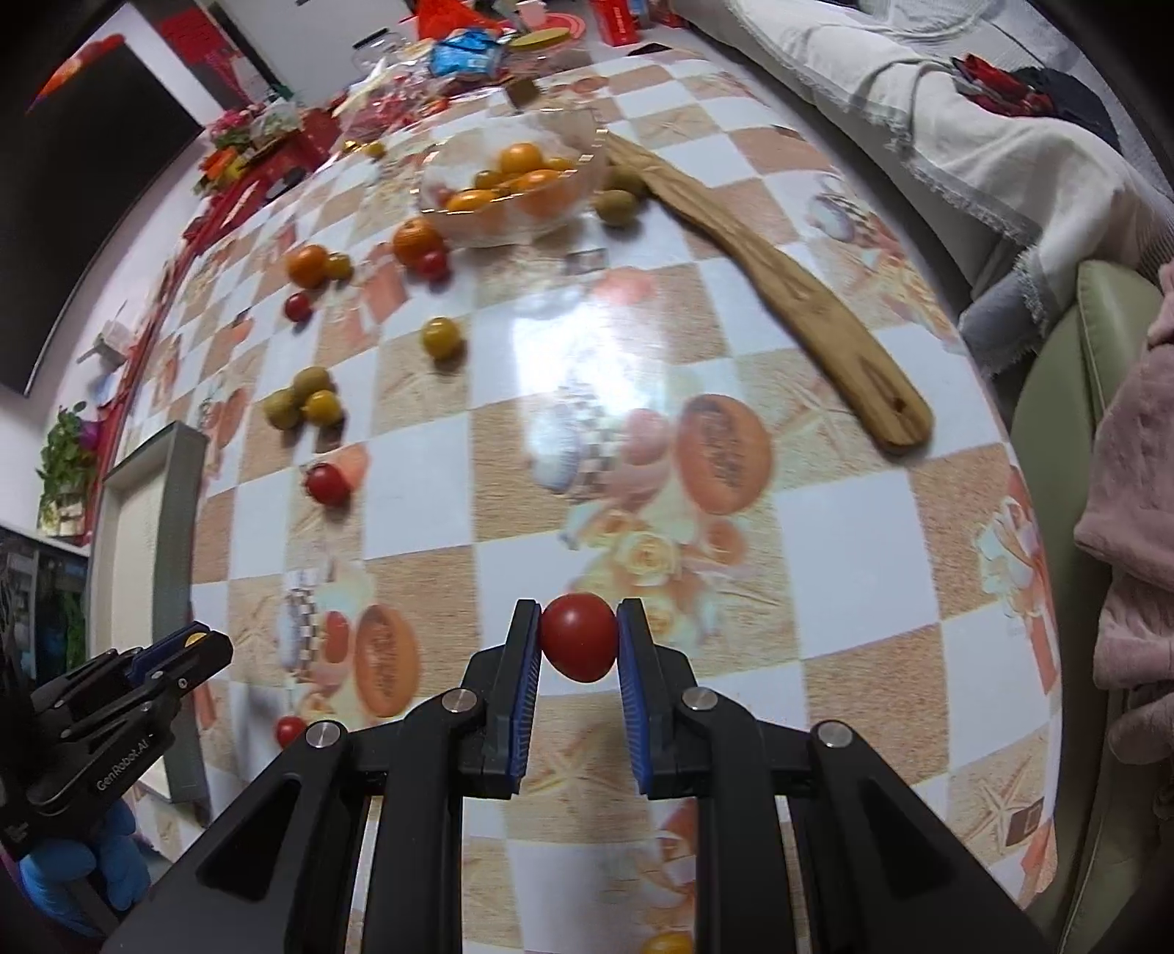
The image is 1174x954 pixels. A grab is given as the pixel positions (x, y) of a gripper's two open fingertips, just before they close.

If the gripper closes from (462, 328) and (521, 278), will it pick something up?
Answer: No

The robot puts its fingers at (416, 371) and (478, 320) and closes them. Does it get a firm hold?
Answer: Yes

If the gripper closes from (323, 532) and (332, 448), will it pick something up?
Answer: Yes

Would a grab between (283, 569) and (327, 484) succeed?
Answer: No

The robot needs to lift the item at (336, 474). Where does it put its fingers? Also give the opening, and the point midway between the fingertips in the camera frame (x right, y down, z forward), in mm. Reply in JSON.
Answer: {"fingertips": [[317, 523], [349, 451]], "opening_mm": 43, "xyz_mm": [-131, -8, 218]}

